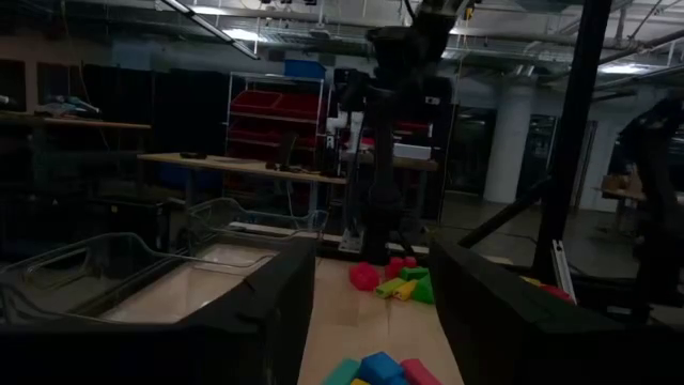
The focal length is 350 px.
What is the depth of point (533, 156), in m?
4.679
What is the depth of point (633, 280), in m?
0.790
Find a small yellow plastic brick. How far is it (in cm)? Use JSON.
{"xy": [402, 292], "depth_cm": 61.6}
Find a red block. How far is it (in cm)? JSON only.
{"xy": [364, 277], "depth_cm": 63.3}
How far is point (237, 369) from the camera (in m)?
0.048
